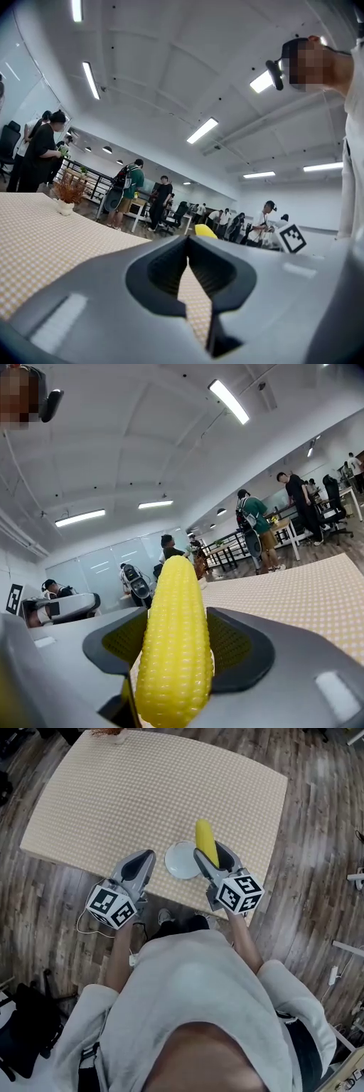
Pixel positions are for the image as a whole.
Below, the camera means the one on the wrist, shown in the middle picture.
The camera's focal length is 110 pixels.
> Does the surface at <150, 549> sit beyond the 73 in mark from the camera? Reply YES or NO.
YES
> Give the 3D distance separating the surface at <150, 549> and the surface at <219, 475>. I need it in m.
3.339 m
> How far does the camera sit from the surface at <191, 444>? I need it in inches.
99.7 in
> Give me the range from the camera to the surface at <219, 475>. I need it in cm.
320.3 cm
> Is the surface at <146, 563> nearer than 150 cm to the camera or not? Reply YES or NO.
NO
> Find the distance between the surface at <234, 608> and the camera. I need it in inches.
16.8 in
